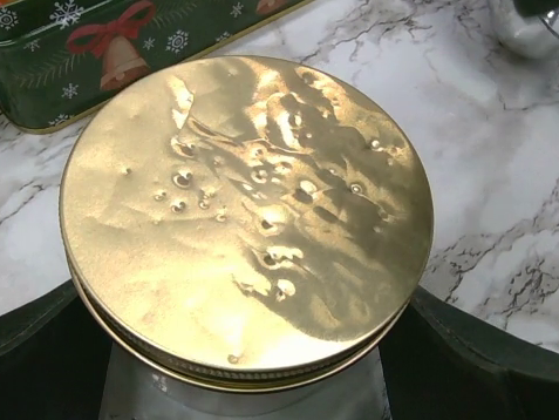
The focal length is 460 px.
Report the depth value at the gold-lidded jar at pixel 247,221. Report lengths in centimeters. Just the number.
9.5

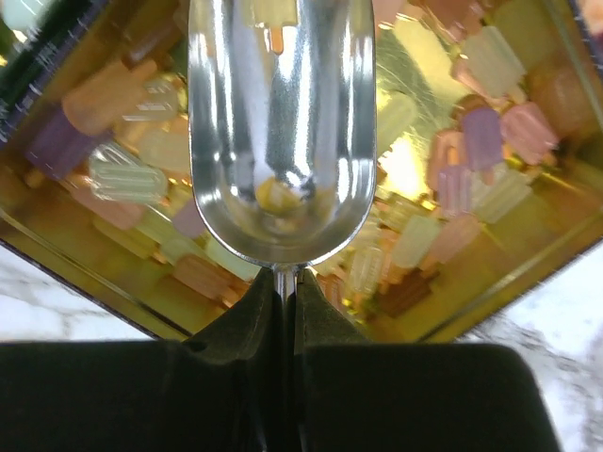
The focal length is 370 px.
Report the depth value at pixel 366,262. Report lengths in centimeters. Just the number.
18.5

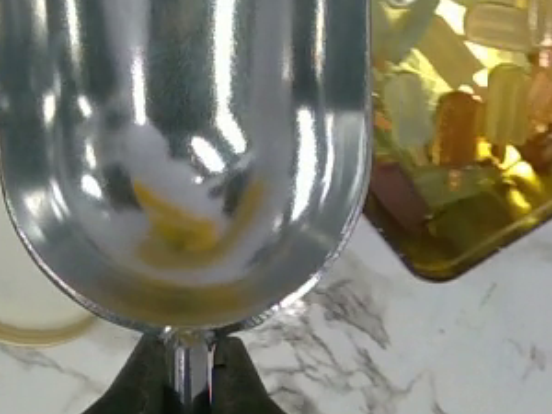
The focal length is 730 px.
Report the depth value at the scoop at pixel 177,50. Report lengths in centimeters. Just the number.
11.5

